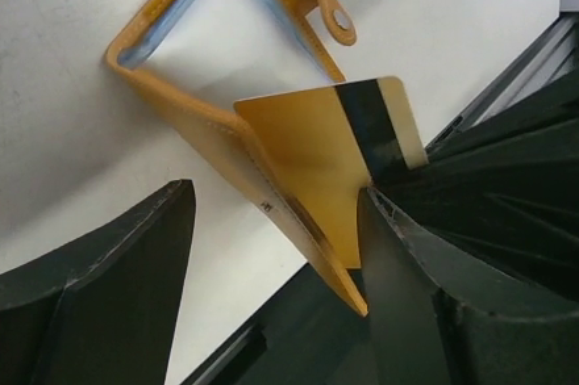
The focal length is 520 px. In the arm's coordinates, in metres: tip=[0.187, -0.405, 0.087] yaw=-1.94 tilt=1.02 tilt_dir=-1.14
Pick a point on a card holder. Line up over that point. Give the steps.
Card holder: at (224, 125)
Where the gripper would land: (139, 154)
Error right in the image ≈ -0.005 m, ignoring height (the point only appears right of the landing spot because of the viewpoint)
Error up in the image ≈ 0.019 m
Image right, in the arm's axes = (cos(yaw), sin(yaw)) = (cos(-1.94), sin(-1.94)) = (-0.361, -0.933)
Image up, in the arm's axes = (-sin(yaw), cos(yaw)) = (0.933, -0.361)
Move = error right × image right + error up × image up = -0.005 × (-0.361, -0.933) + 0.019 × (0.933, -0.361) = (0.020, -0.002) m
Target = tip + move = (0.187, -0.405) + (0.020, -0.002) = (0.207, -0.407) m
Distance to move = √(0.020² + (-0.002)²) = 0.02010 m
Lined up to begin with (within 0.02 m)? 0.02010 ≥ 0.02, so no
